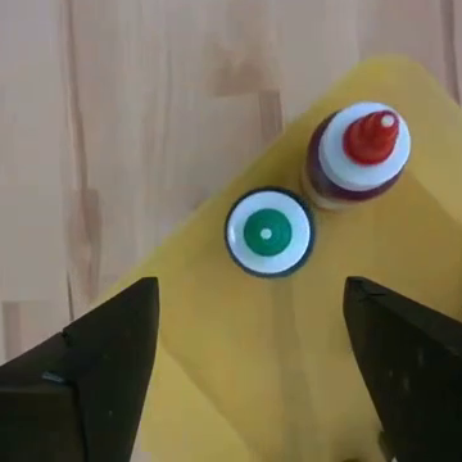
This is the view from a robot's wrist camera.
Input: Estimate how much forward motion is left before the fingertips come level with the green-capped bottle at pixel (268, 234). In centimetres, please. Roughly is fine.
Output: approx. 3 cm
